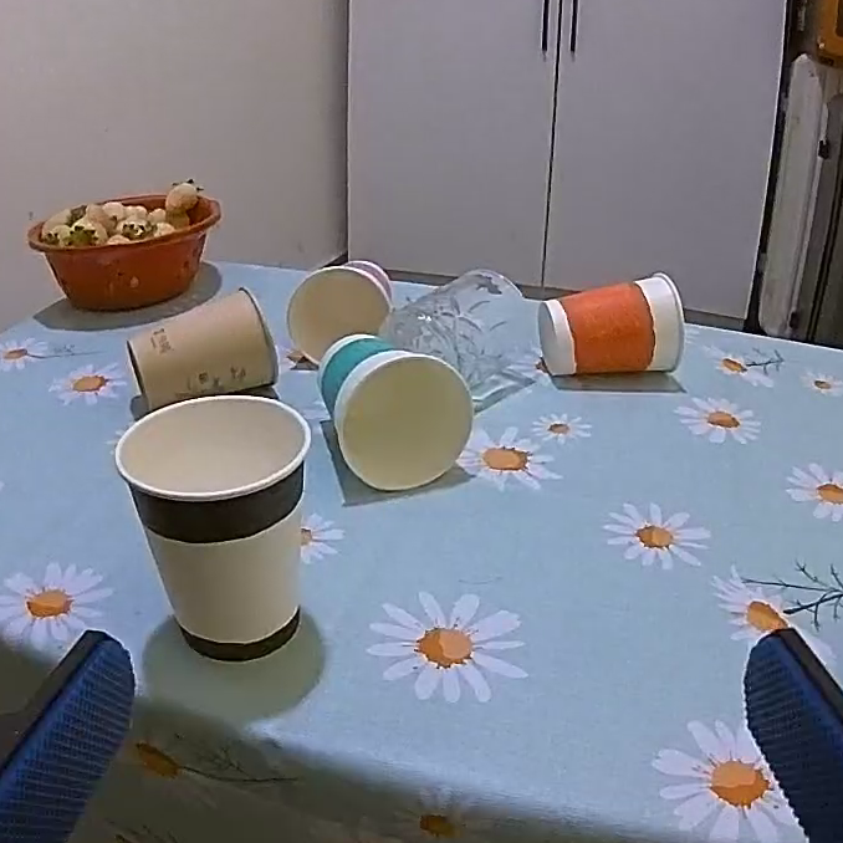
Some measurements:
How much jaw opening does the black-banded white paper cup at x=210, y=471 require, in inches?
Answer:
2
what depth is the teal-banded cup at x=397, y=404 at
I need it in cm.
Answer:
40
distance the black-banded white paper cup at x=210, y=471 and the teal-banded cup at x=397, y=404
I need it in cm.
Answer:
13
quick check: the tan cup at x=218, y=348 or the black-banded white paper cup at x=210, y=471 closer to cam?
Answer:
black-banded white paper cup
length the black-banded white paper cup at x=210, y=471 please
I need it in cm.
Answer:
11
